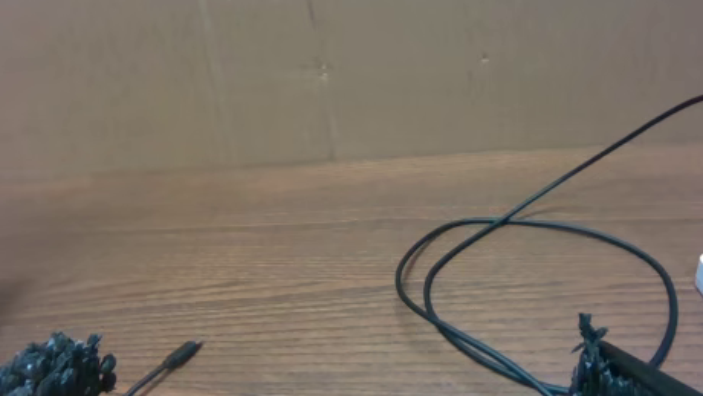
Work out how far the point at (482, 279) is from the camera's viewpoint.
around 40.3cm

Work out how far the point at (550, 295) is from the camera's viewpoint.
around 37.4cm

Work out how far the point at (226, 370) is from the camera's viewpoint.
around 35.2cm

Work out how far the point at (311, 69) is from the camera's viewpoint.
around 61.1cm

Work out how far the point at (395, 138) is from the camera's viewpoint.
around 63.2cm

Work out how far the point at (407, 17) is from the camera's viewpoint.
around 56.3cm

